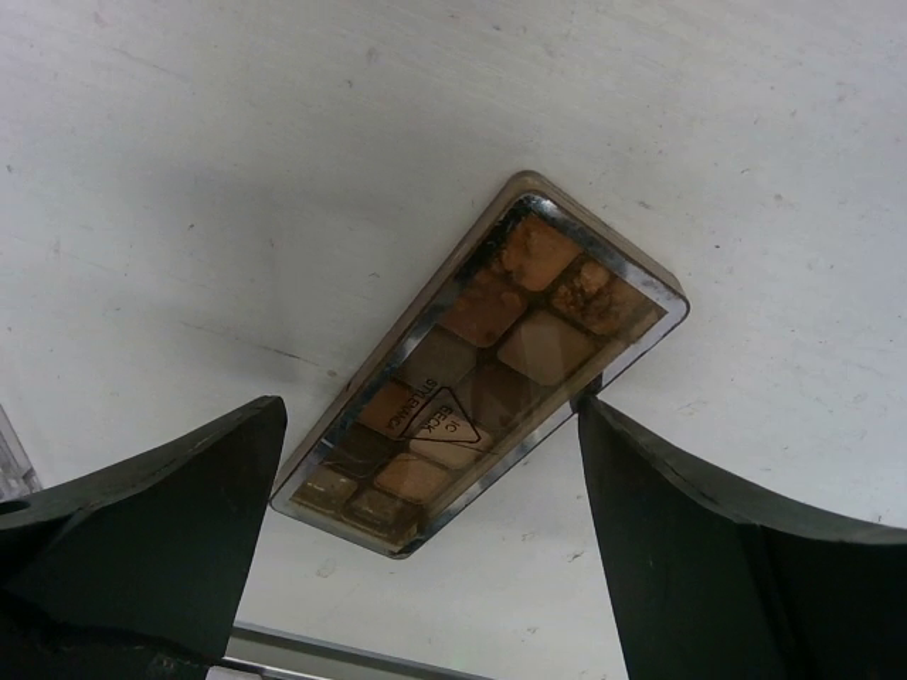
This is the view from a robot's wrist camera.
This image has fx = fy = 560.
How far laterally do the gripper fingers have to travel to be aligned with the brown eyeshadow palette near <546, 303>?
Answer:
Looks like 2.8 cm to the right.
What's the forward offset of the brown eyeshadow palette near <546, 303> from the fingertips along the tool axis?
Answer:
Roughly 1.2 cm ahead of the tips.
